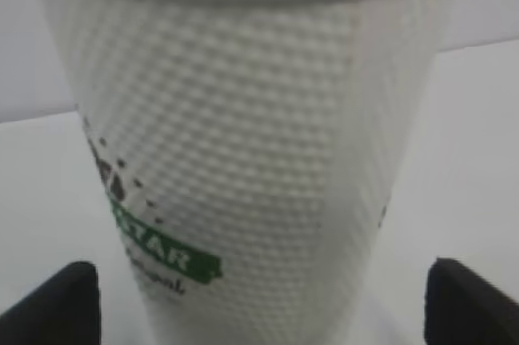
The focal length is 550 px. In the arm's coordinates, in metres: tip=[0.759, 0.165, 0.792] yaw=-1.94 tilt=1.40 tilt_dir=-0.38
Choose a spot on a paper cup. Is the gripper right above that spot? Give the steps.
Paper cup: at (246, 49)
Spot straight below the gripper: (263, 301)
Error right in the picture ≈ -0.006 m
Error up in the picture ≈ -0.013 m, ignoring height (the point only appears above the landing spot because of the viewpoint)
Picture right, in the arm's axes = (cos(yaw), sin(yaw)) = (cos(-1.94), sin(-1.94)) = (-0.361, -0.933)
Picture up, in the arm's axes = (-sin(yaw), cos(yaw)) = (0.933, -0.361)
Move = error right × picture right + error up × picture up = -0.006 × (-0.361, -0.933) + (-0.013) × (0.933, -0.361) = (-0.010, 0.010) m
New position = tip + move = (0.759, 0.165) + (-0.010, 0.010) = (0.749, 0.175) m
Length of the move = √((-0.010)² + 0.010²) = 0.014 m
Lined up (within 0.02 m)? 0.014 < 0.02, so yes
